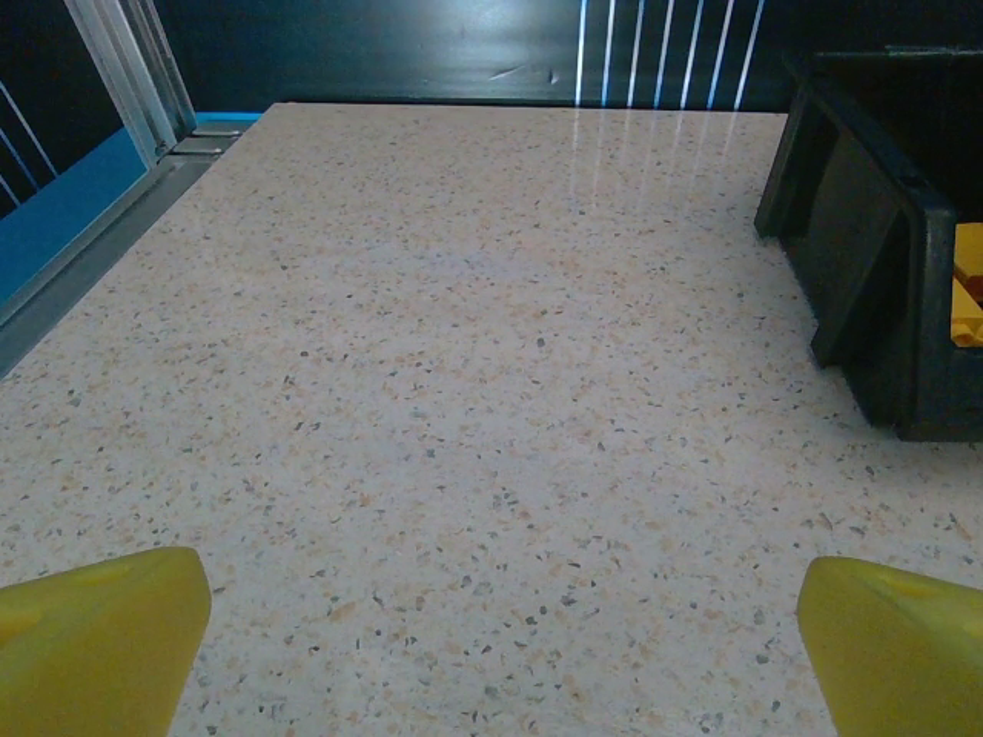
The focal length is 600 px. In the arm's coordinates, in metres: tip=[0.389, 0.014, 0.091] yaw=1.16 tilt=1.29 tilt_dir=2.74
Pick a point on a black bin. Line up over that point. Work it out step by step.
Black bin: pixel (876, 231)
Spot straight below the gripper: below the picture
Offset right in the picture ≈ 0.122 m
Offset up in the picture ≈ 0.130 m
Picture right, in the arm's axes = (cos(yaw), sin(yaw)) = (cos(1.16), sin(1.16)) = (0.399, 0.917)
Picture up, in the arm's axes = (-sin(yaw), cos(yaw)) = (-0.917, 0.399)
Move = offset right × picture right + offset up × picture up = 0.122 × (0.399, 0.917) + 0.130 × (-0.917, 0.399) = (-0.071, 0.164) m
New position = tip + move = (0.389, 0.014) + (-0.071, 0.164) = (0.318, 0.178) m
Length of the move = √((-0.071)² + 0.164²) = 0.179 m
Already lined up (within 0.02 m)? 0.179 ≥ 0.02, so no
